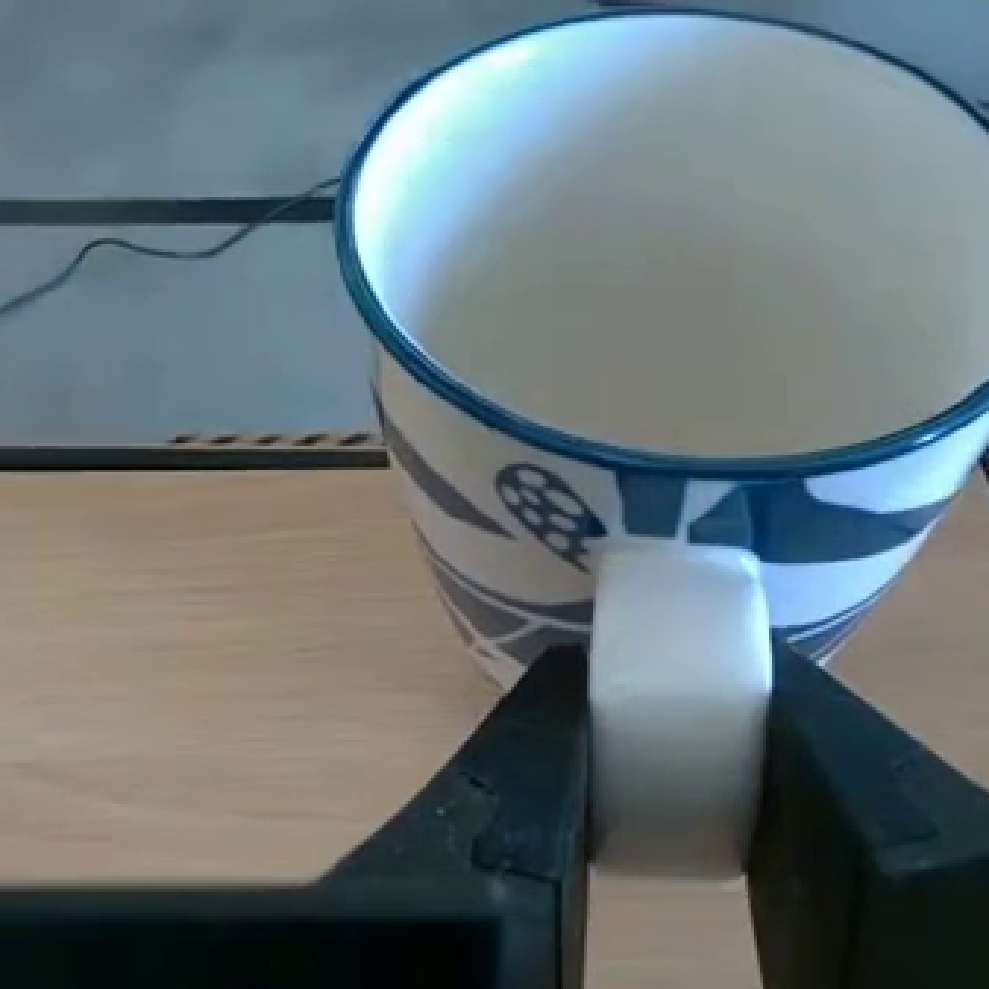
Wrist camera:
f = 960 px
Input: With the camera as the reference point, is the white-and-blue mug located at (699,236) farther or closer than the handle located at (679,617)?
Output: Farther.
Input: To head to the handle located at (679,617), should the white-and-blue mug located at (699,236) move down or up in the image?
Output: Down.
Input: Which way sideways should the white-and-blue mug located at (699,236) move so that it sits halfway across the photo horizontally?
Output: Left.
